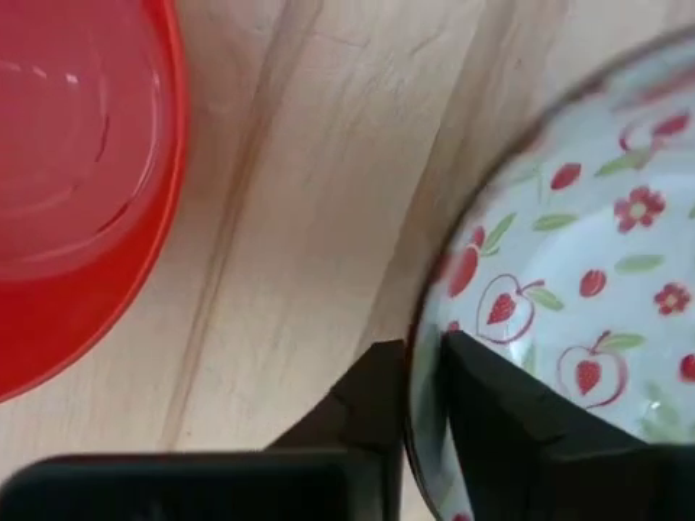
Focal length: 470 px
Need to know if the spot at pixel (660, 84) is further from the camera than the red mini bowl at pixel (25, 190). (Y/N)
N.
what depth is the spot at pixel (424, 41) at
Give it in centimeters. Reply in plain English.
The z-distance from the camera to the spot at pixel (424, 41) is 11.7 centimeters.
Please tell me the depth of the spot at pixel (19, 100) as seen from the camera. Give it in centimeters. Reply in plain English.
From the lens, the spot at pixel (19, 100) is about 11.8 centimeters away.
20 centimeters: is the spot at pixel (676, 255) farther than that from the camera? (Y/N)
N.
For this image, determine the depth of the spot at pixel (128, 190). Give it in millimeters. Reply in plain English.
The spot at pixel (128, 190) sits 121 millimeters from the camera.
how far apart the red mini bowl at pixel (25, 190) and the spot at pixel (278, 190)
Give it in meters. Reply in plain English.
The red mini bowl at pixel (25, 190) and the spot at pixel (278, 190) are 0.063 meters apart.
